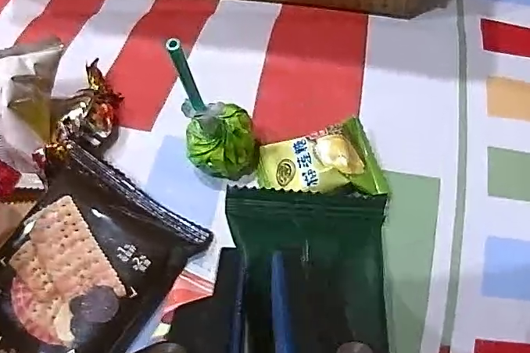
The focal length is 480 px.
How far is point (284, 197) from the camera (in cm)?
14.2
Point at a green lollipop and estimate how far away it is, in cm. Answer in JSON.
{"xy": [223, 140], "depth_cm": 16.0}
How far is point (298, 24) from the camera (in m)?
0.214
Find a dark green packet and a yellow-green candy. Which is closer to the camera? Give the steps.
Dark green packet: at (321, 242), depth ≈ 13.5 cm
Yellow-green candy: at (321, 160), depth ≈ 15.9 cm
Depths: 13.5 < 15.9
Closer: dark green packet
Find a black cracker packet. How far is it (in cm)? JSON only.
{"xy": [63, 289], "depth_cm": 14.0}
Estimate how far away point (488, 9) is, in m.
0.210
